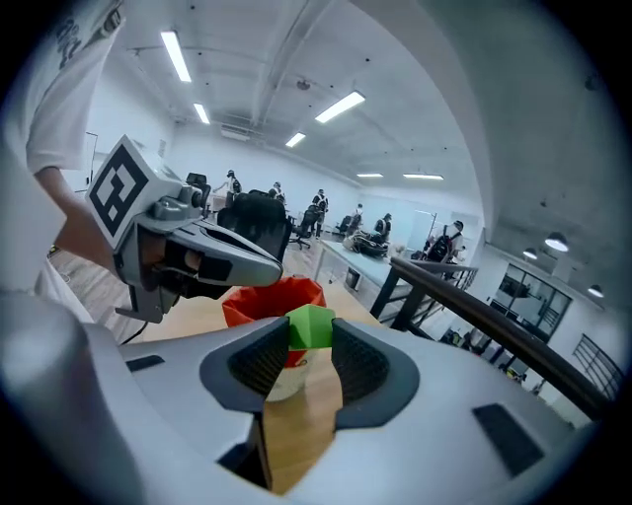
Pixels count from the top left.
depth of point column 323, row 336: 94 millimetres.
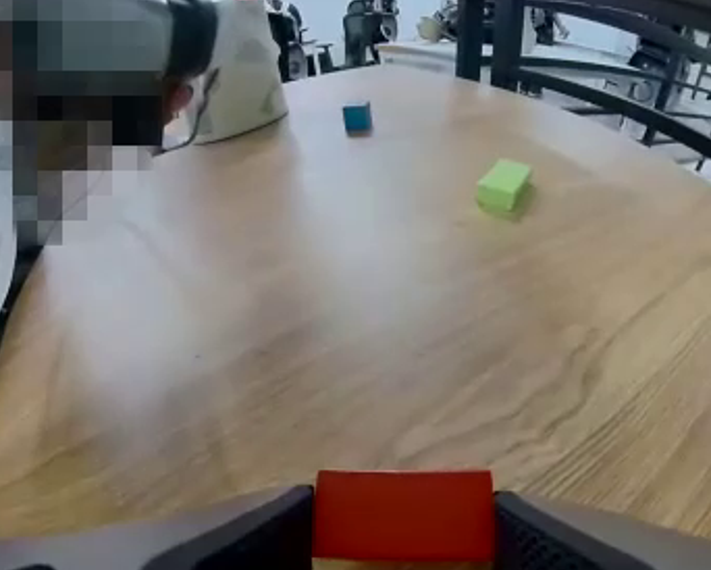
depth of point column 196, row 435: 133 millimetres.
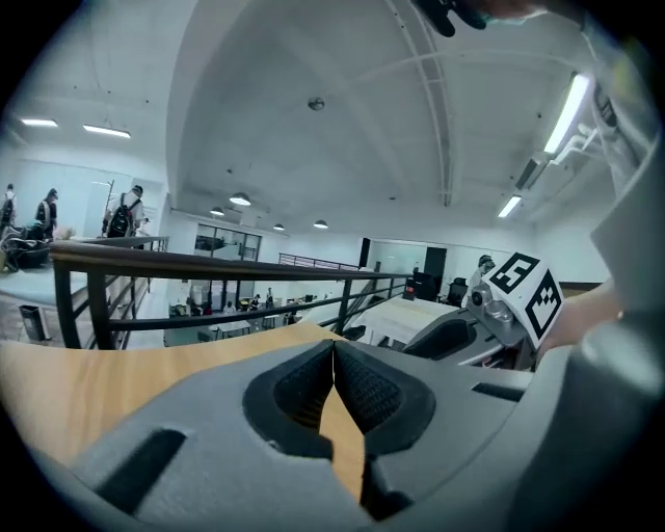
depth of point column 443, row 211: 4402 millimetres.
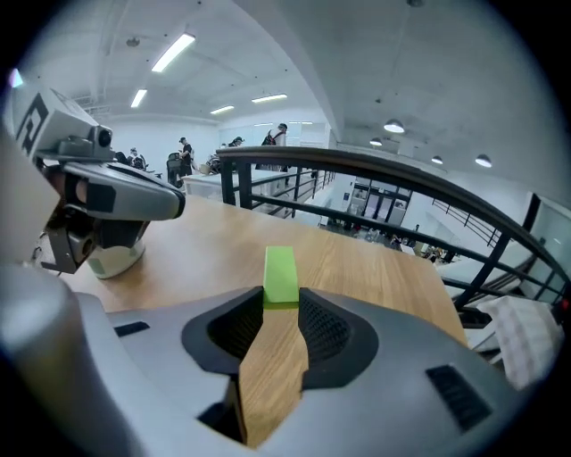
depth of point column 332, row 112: 2480 millimetres.
